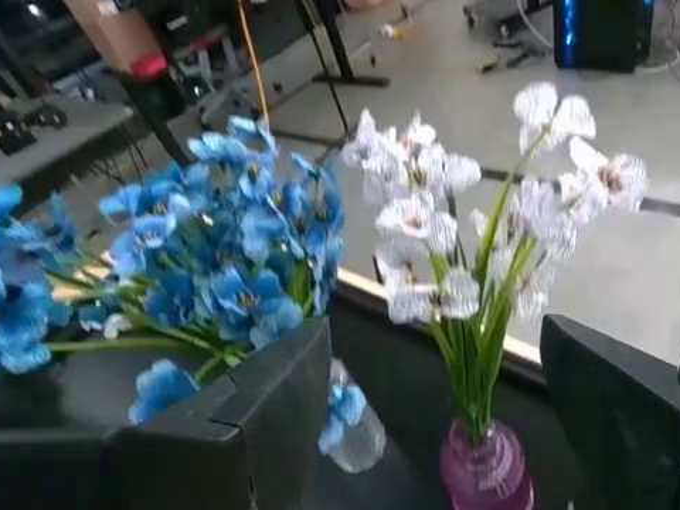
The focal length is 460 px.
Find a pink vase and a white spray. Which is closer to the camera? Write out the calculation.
Pink vase: pixel (482, 469), depth ≈ 30.8 cm
White spray: pixel (486, 269), depth ≈ 21.4 cm
Compare the depths: 21.4 < 30.8
Closer: white spray
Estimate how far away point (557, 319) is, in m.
0.100
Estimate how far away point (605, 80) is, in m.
2.552
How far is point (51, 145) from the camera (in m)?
0.898
